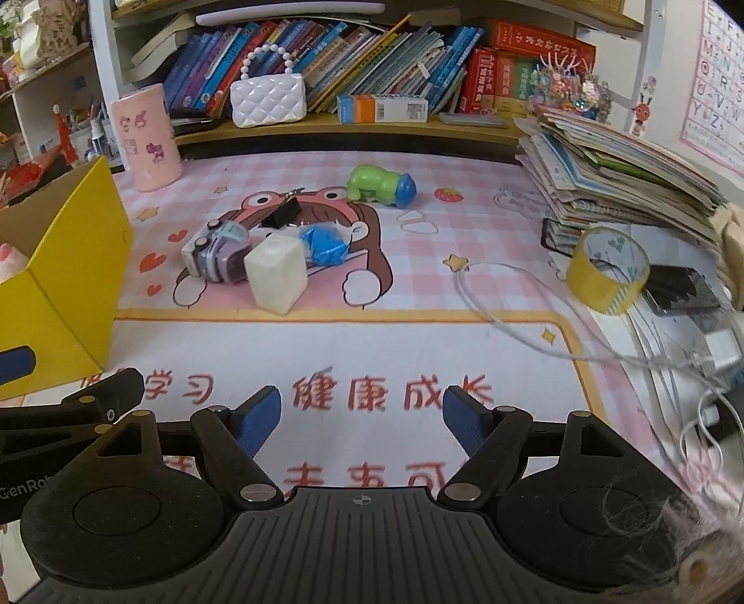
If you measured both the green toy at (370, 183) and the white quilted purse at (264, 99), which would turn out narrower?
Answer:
The green toy
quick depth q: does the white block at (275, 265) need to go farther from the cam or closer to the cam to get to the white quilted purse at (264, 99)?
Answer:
Farther
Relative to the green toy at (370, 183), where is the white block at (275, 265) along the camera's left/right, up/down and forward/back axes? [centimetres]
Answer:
Left: 7.3 centimeters, down: 10.8 centimeters, back: 12.5 centimeters
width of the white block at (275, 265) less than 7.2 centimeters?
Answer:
Yes
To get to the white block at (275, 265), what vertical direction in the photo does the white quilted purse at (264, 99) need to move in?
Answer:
Down
